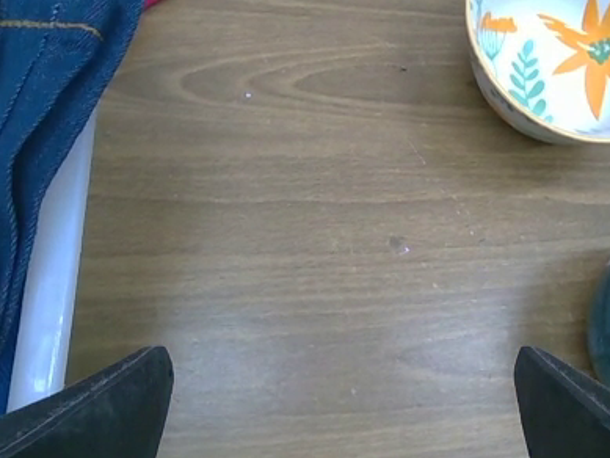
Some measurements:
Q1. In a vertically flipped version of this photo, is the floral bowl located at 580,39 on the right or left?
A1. right

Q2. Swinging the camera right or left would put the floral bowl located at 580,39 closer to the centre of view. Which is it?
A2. right

